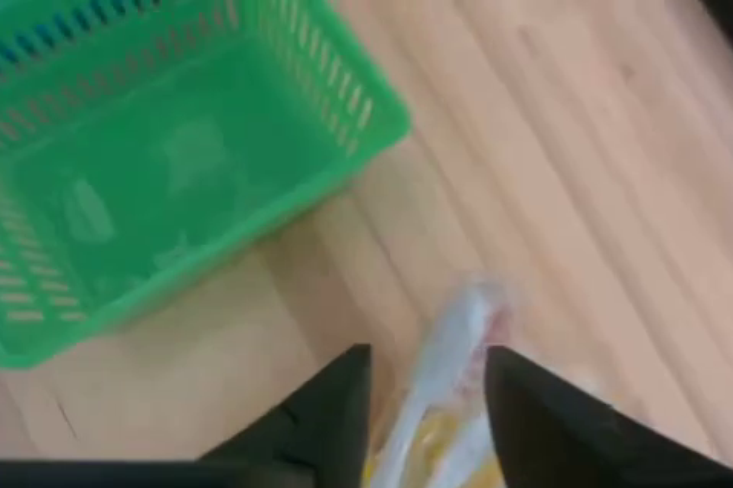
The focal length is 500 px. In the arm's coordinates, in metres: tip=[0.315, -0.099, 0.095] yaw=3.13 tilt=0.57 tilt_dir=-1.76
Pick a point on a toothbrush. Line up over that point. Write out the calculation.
Toothbrush: pixel (444, 380)
Where the gripper would land: (389, 370)
Offset right in the image ≈ 0.023 m
Offset up in the image ≈ -0.004 m
Image right, in the arm's axes = (cos(yaw), sin(yaw)) = (cos(3.13), sin(3.13)) = (-1.000, 0.012)
Image up, in the arm's axes = (-sin(yaw), cos(yaw)) = (-0.012, -1.000)
Move = offset right × image right + offset up × image up = 0.023 × (-1.000, 0.012) + (-0.004) × (-0.012, -1.000) = (-0.023, 0.004) m
New position = tip + move = (0.315, -0.099) + (-0.023, 0.004) = (0.292, -0.095) m
Distance to move = √((-0.023)² + 0.004²) = 0.023 m
Lined up before the move (within 0.02 m)? 0.023 ≥ 0.02, so no
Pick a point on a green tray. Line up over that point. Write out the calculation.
Green tray: pixel (135, 127)
Where the gripper would land: (389, 370)
Offset right in the image ≈ -0.113 m
Offset up in the image ≈ 0.105 m
Image right, in the arm's axes = (cos(yaw), sin(yaw)) = (cos(3.13), sin(3.13)) = (-1.000, 0.012)
Image up, in the arm's axes = (-sin(yaw), cos(yaw)) = (-0.012, -1.000)
Move = offset right × image right + offset up × image up = -0.113 × (-1.000, 0.012) + 0.105 × (-0.012, -1.000) = (0.112, -0.106) m
New position = tip + move = (0.315, -0.099) + (0.112, -0.106) = (0.427, -0.205) m
Distance to move = √(0.112² + (-0.106)²) = 0.154 m
Lined up before the move (within 0.02 m)? 0.154 ≥ 0.02, so no
